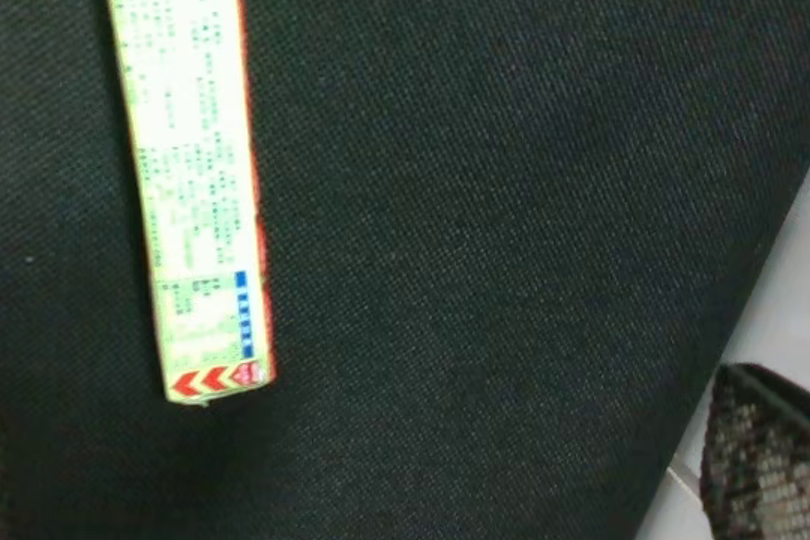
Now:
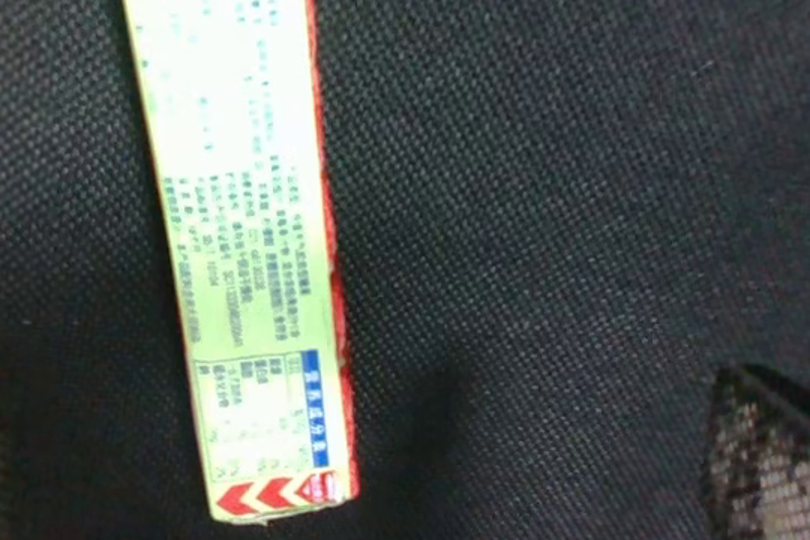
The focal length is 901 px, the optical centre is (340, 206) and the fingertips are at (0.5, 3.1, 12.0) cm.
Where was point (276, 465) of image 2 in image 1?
[216, 357]
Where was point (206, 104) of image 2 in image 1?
[170, 96]
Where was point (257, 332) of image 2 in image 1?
[203, 258]
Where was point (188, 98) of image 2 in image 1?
[158, 92]
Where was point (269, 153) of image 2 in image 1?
[213, 130]
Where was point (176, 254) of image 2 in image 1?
[146, 203]
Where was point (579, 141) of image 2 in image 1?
[427, 122]
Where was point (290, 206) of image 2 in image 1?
[227, 167]
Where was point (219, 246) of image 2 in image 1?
[178, 197]
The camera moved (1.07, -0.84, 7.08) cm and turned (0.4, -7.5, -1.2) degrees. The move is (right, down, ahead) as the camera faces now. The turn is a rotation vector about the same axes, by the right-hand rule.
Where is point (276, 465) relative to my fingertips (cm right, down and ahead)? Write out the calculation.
Match in image 1: (216, 357)
Lens distortion: small
Corrected for the turn = (216, 357) rotated by (-0.4, 7.5, 1.2) degrees = (331, 361)
Disparity in y = 361 - 465 = -104 px
Pixels from centre = 361 - 206 = 155 px
Depth = (focal length * move down - pixels from centre * move ahead) / disparity = (901 * (-0.84) - 155 * 7.08) / (-104) = (-756.84 - 1097.4) / (-104) = -1854.24 / (-104) = 17.8 cm
Right of the camera = (x - centre x) * depth / focal length = (276 - 340) * 17.8 / 901 = -1.3 cm
Down from the camera = (y - centre y) * depth / focal length = (465 - 206) * 17.8 / 901 = 5.1 cm
Offset = (right, down, depth) - fingertips = (-1.3, 5.1, 17.8) - (0.5, 3.1, 12.0) = (-1.8, 2.0, 5.8) cm
Between the fingers? no
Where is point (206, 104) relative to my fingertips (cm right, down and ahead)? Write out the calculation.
Match in image 1: (170, 96)
Lens distortion: small
Corrected for the turn = (170, 96) rotated by (-0.4, 7.5, 1.2) degrees = (292, 102)
Disparity in x = 292 - 206 = 86 px
Pixels from centre = 292 - 340 = -48 px
Depth = (focal length * move right - pixels from centre * move ahead) / disparity = (901 * 1.07 - (-48) * 7.08) / 86 = (964.07 - (-339.84)) / 86 = 1303.91 / 86 = 15.2 cm
Right of the camera = (x - centre x) * depth / focal length = (206 - 340) * 15.2 / 901 = -2.3 cm
Down from the camera = (y - centre y) * depth / focal length = (104 - 206) * 15.2 / 901 = -1.7 cm
Offset = (right, down, depth) - fingertips = (-2.3, -1.7, 15.2) - (0.5, 3.1, 12.0) = (-2.8, -4.8, 3.2) cm
Between the fingers? no
